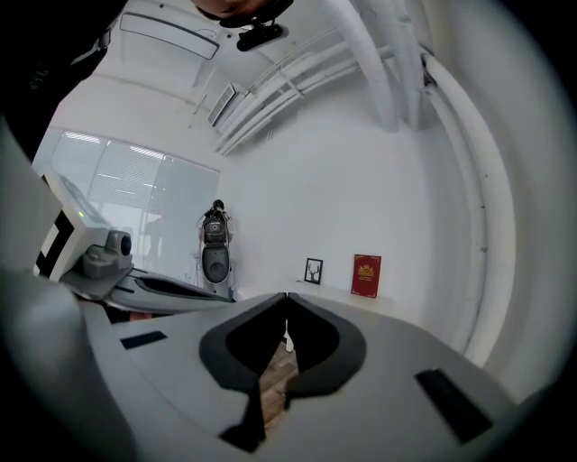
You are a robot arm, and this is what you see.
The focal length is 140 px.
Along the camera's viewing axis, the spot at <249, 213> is 76.7 inches out.
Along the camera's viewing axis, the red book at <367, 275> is 31.2 inches out.
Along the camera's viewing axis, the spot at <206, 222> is 61.5 inches out.
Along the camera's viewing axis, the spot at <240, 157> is 103.5 inches out.
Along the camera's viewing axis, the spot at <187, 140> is 76.0 inches out.
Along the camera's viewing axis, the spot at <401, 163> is 29.5 inches out.
